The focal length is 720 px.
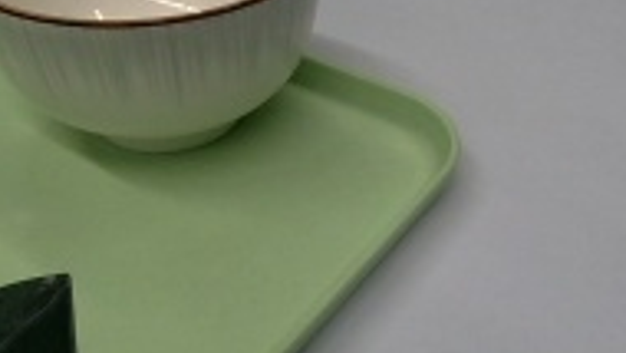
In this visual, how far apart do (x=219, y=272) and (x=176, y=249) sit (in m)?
0.02

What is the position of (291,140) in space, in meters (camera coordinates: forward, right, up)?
(0.256, -0.007, 0.012)

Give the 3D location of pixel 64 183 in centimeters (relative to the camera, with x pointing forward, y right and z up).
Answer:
(23.8, -8.2, -0.3)

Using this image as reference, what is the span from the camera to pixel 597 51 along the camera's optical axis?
12.18 inches

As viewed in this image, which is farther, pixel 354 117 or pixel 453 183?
pixel 354 117

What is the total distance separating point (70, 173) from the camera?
242 mm

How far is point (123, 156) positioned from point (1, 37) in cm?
5.5

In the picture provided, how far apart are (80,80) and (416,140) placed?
0.369 ft

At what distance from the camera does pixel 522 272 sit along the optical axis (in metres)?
0.21

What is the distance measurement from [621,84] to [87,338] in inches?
8.85

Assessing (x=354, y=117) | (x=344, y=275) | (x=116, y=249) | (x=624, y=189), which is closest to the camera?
(x=344, y=275)

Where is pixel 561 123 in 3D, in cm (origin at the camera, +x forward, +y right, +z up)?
(26.9, 9.3, 1.9)

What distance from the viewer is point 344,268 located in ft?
0.68

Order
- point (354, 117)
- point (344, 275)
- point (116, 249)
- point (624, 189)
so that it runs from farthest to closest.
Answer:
point (354, 117) → point (624, 189) → point (116, 249) → point (344, 275)

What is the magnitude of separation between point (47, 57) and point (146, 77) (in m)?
0.03

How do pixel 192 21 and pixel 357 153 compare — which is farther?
pixel 357 153

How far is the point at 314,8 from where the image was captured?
0.785ft

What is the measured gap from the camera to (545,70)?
0.30m

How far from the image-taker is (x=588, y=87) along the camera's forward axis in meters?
0.29

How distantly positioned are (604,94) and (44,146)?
21.2cm

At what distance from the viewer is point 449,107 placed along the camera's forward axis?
0.28 metres

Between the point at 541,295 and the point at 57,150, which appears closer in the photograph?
the point at 541,295

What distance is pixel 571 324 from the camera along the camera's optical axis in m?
0.20
